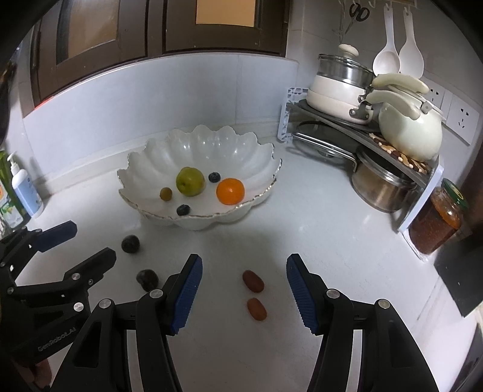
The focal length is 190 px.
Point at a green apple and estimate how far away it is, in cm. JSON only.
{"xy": [190, 180], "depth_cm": 28.9}
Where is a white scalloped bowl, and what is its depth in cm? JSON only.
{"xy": [227, 153], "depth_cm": 39.3}
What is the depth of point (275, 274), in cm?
23.0
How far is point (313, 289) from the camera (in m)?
0.078
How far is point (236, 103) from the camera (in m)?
0.435
